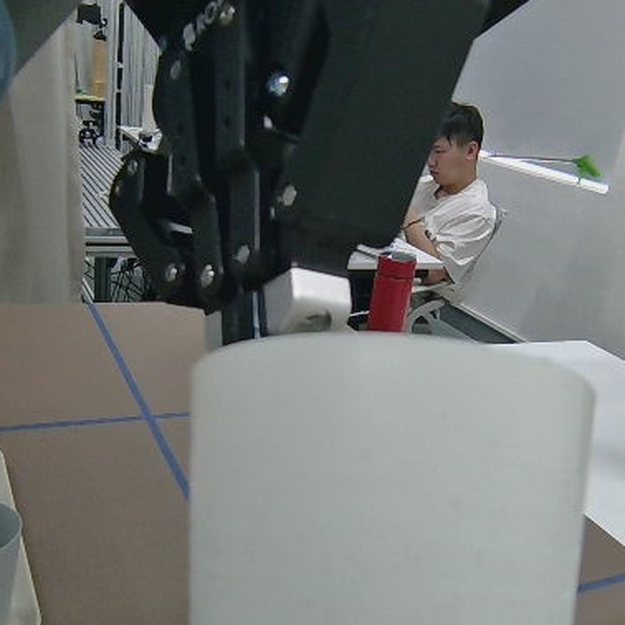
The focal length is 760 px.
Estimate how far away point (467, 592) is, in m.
0.132
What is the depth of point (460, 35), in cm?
18.8
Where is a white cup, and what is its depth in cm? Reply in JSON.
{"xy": [386, 554], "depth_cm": 12.9}
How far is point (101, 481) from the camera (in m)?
0.762
